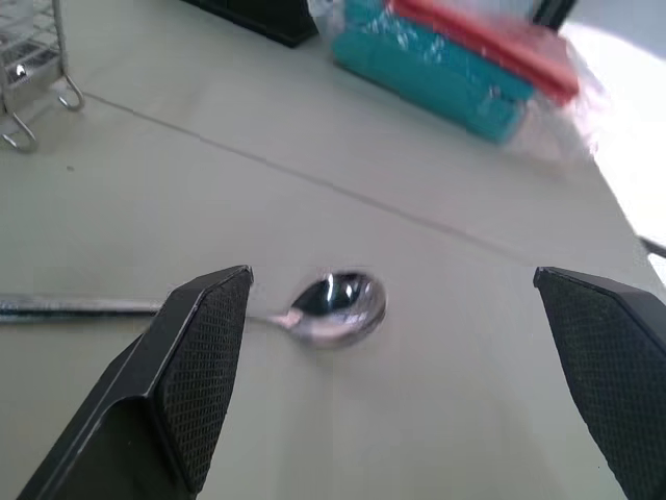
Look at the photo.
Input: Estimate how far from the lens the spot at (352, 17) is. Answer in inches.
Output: 15.9
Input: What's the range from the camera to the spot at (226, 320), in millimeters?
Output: 84
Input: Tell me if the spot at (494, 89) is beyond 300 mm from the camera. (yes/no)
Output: Yes
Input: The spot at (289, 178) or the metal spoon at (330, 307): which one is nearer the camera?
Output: metal spoon at (330, 307)
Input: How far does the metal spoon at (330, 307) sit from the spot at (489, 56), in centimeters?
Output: 33.2
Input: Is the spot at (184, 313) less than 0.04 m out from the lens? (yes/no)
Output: No
